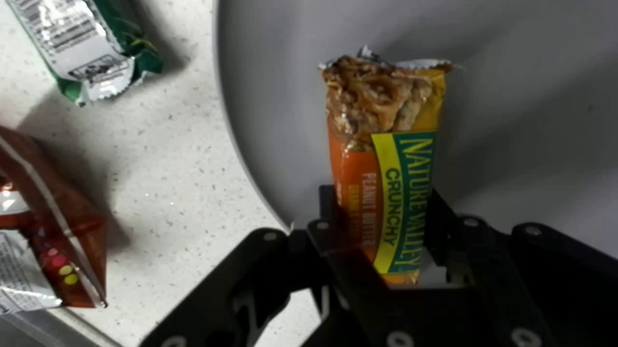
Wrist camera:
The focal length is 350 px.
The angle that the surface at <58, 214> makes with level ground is 60 degrees.
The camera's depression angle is 65 degrees.
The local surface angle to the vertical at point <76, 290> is 25 degrees.
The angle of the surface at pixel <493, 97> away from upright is 89 degrees.
